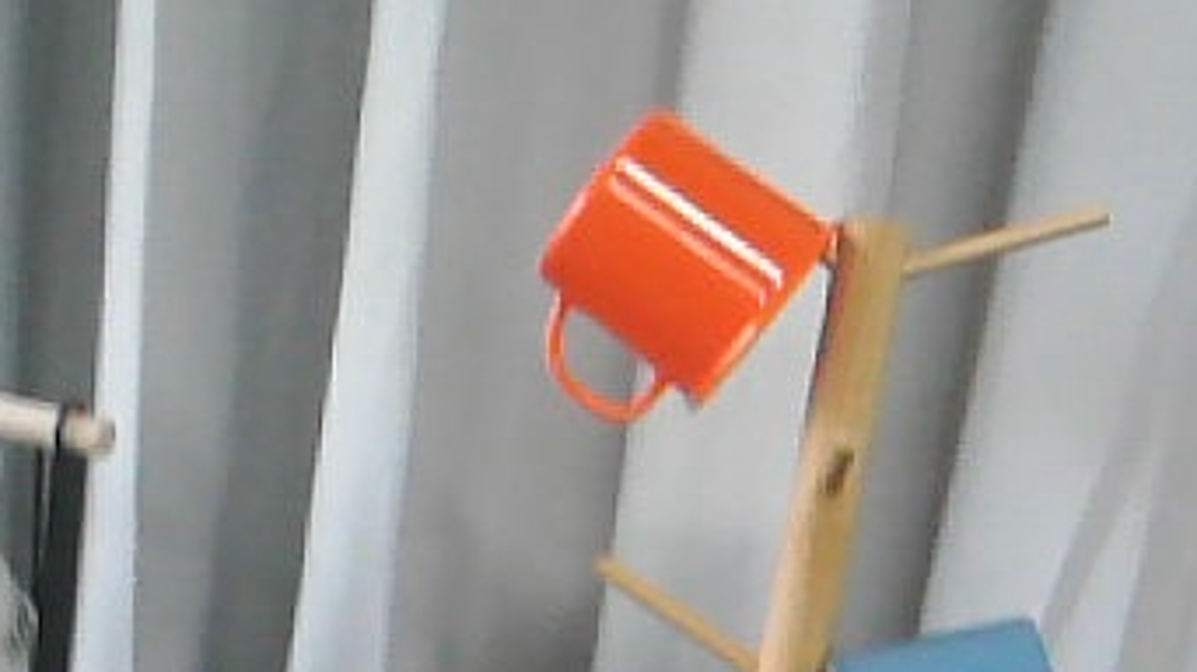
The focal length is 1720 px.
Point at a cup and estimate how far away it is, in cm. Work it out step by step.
Location: (677, 250)
Edges: (573, 207), (748, 347)
Size in the image = √((748 − 573)² + (347 − 207)²) = 224 px
True size ≈ 6.7 cm
Distance from the camera = focal length × true size / size in the image = 1720 × 6.7 / 224 = 51.4 cm
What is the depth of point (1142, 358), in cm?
64.7
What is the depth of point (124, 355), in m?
0.759
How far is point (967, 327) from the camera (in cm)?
69.2
